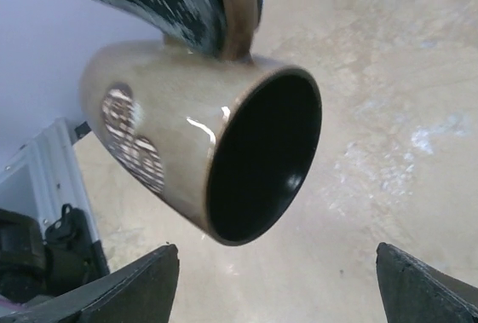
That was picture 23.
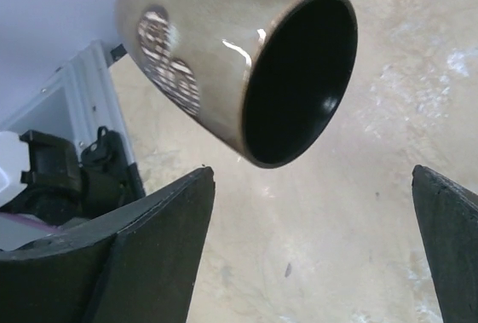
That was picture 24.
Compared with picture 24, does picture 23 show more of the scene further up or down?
up
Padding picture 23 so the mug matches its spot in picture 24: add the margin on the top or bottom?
bottom
